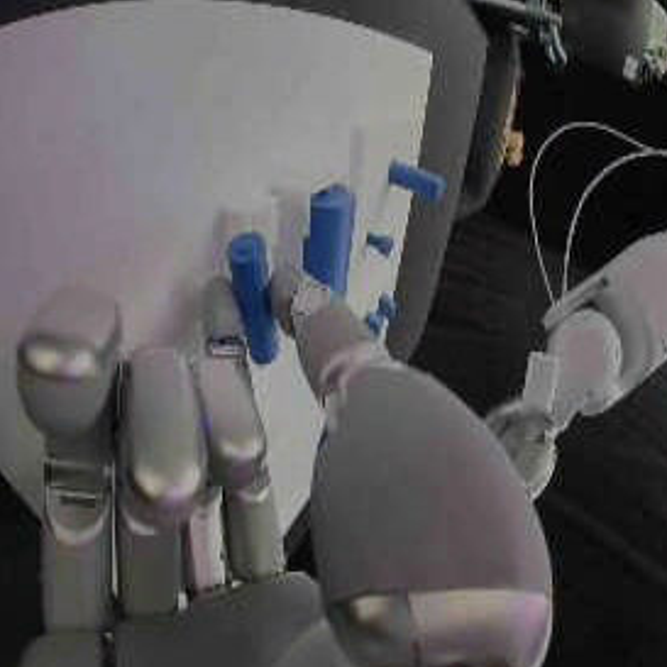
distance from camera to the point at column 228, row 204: 129 mm
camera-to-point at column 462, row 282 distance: 1886 mm
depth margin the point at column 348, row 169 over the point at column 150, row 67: 117 mm
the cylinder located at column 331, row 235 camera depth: 162 mm
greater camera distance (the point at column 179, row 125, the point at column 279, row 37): the point at column 279, row 37
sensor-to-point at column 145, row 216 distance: 99 mm
